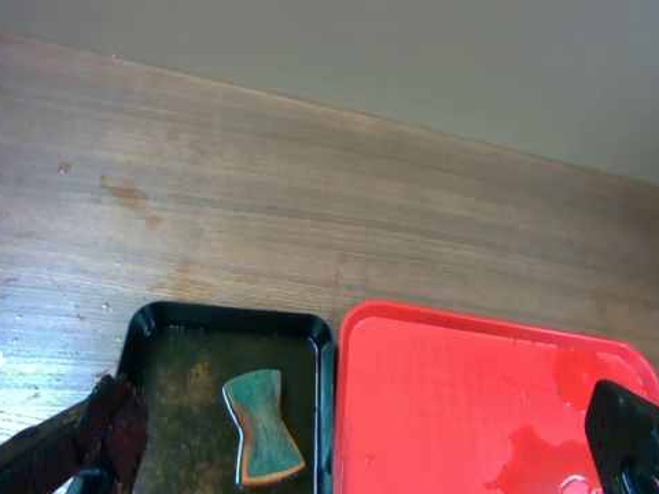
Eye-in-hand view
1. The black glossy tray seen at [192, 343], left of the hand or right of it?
left
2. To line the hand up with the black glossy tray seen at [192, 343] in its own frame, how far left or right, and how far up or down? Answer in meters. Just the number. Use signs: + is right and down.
(-0.169, 0.203)
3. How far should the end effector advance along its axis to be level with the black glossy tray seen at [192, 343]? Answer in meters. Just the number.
0.278
